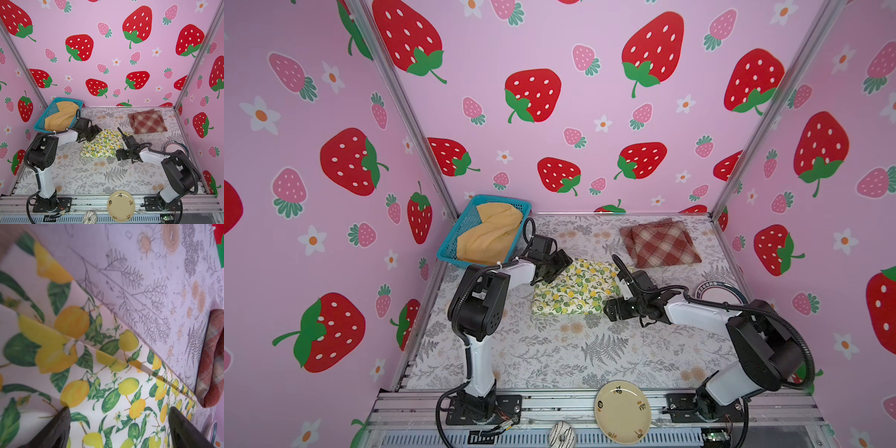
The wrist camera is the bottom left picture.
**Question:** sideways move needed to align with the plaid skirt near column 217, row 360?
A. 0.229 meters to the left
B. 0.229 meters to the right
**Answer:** B

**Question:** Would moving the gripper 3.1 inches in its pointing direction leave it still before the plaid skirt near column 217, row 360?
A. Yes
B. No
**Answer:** A

